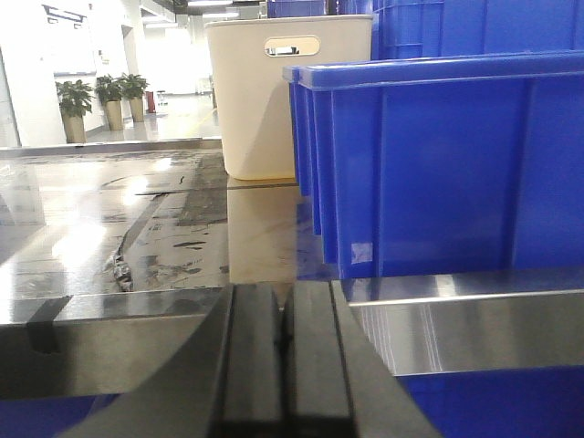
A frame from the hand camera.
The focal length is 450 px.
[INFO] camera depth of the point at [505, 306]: 30.2 centimetres.
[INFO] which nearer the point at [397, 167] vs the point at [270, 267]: The point at [397, 167].
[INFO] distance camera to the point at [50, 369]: 30.0 centimetres.
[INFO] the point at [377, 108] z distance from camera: 30.5 centimetres.
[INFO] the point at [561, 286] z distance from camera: 30.6 centimetres.
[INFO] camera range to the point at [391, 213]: 32.7 centimetres.
